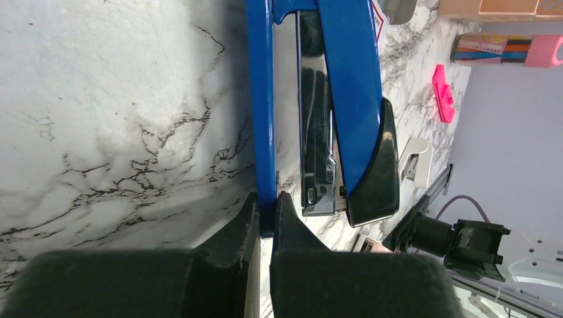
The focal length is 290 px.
Query: Checking: how far is the point at (159, 159) from my camera right now? [centimeters] Leave out the unit.
Result: 11.1
Query: Find the distance between the point at (293, 26) and the camera. [centimeters] Leave out the unit.
Result: 14.9
Query: the point at (461, 239) vs the point at (171, 106), which is further away
Result: point at (461, 239)
Query: What distance is there between the point at (461, 239) and the point at (48, 36)? [centimeters] Leave out the unit.
Result: 54.3
Query: distance camera the point at (48, 36)
[centimeters] Leave out the unit.
Result: 7.6
Query: the point at (50, 281) vs the point at (535, 216), which is further away
Result: point at (535, 216)
